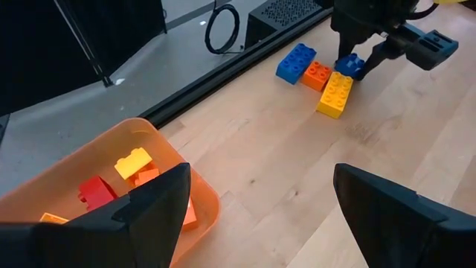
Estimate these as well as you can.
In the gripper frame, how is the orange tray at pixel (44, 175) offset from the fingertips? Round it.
left: 17 cm; down: 4 cm; forward: 7 cm

